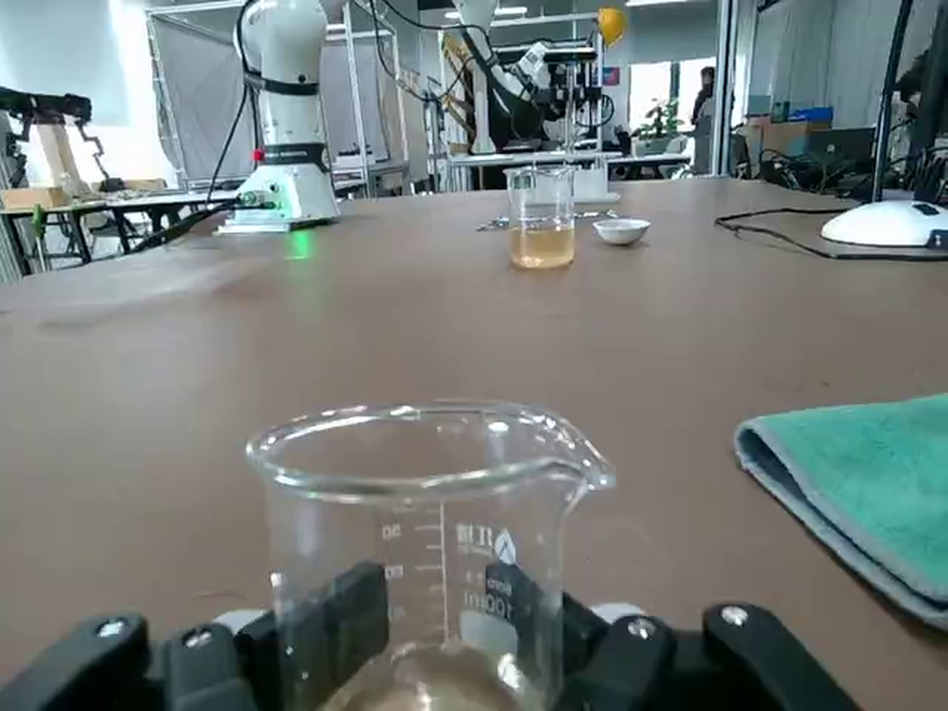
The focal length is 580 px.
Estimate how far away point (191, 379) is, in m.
0.36
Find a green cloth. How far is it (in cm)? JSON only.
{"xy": [856, 470], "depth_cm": 19.9}
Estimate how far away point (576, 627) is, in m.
0.11
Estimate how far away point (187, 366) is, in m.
0.38
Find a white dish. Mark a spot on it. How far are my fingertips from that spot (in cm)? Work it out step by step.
Where the fingertips would meet: at (444, 559), depth ~ 15.6 cm
White dish: at (624, 230), depth ~ 68.6 cm
Ahead = object depth - fingertip depth = 68.6 - 15.6 = 53.0 cm
Right of the fingertips ~ 18.6 cm
Down from the fingertips ~ -20.8 cm
Distance = sqrt(ahead**2 + right**2 + down**2) = sqrt(53.0**2 + 18.6**2 + (-20.8)**2) = 59.9 cm
